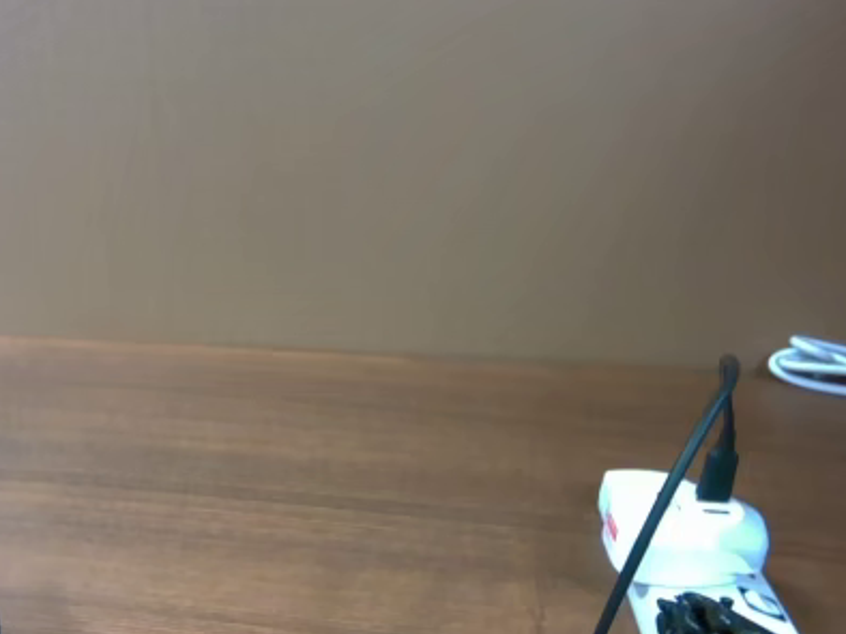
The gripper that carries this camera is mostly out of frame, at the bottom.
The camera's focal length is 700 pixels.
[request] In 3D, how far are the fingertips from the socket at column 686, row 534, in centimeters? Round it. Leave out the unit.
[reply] 29
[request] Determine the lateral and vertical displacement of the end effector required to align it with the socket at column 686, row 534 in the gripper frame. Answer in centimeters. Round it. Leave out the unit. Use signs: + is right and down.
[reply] 16, 13
